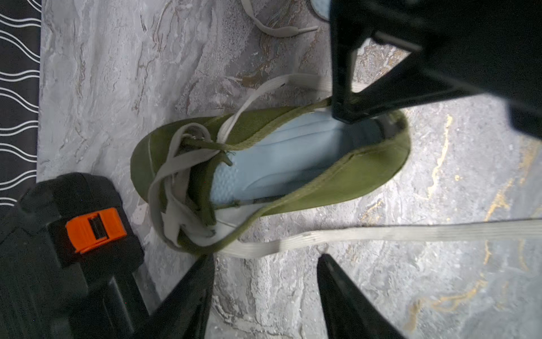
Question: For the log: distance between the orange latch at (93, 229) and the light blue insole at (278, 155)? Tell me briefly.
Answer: I get 21.4 centimetres.

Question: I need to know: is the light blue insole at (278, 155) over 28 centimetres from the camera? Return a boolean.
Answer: False

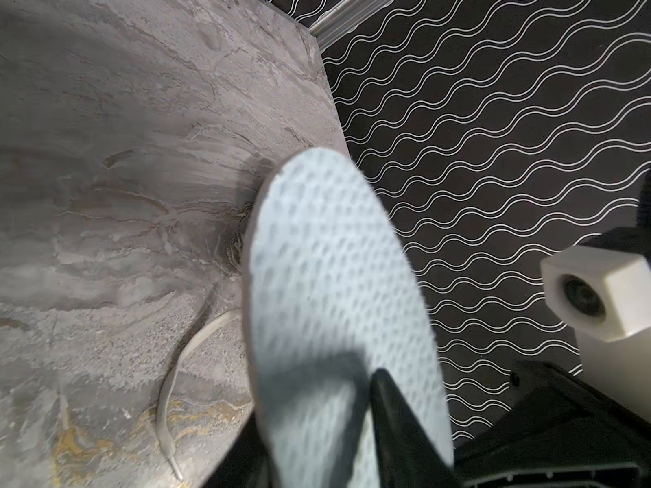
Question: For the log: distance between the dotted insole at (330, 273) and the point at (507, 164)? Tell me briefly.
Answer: I get 49.5 centimetres.

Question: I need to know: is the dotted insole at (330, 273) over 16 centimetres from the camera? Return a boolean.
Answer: False

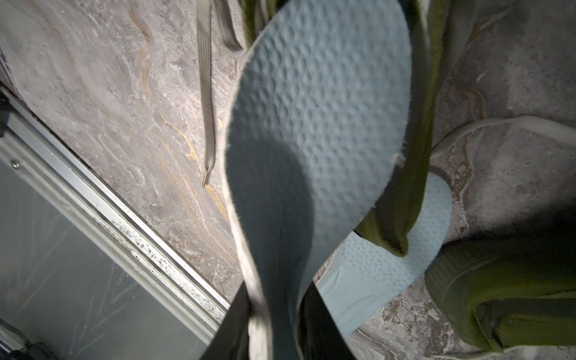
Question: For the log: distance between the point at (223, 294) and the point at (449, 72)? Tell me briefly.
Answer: I get 31.4 centimetres.

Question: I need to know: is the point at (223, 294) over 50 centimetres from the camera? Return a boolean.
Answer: False

